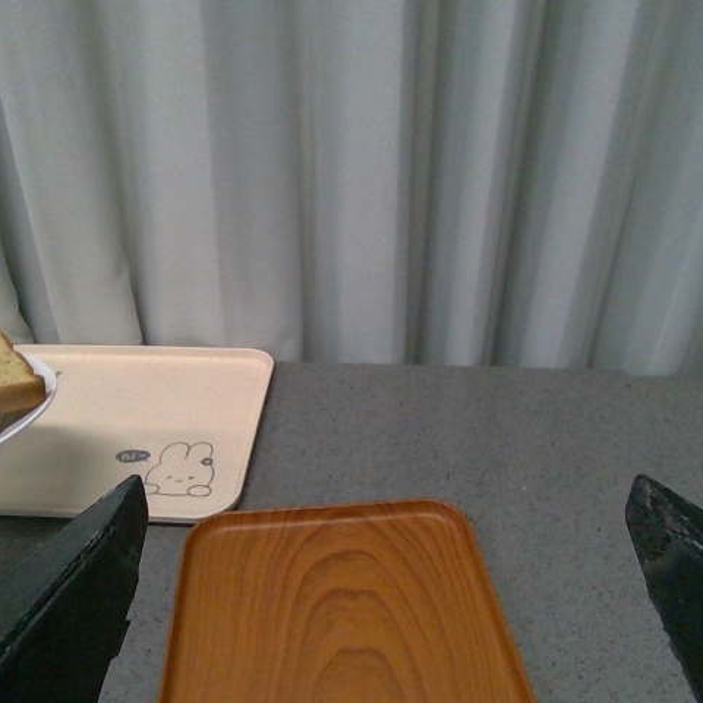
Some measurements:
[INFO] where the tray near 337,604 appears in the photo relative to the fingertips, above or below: Below
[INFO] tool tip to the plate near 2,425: 0.349 m
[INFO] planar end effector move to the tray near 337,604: Left 0.002 m, down 0.279 m
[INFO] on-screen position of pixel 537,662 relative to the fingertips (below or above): Below
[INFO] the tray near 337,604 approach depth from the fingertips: 0.188 m
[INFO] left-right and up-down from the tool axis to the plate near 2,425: Left 0.218 m, down 0.154 m
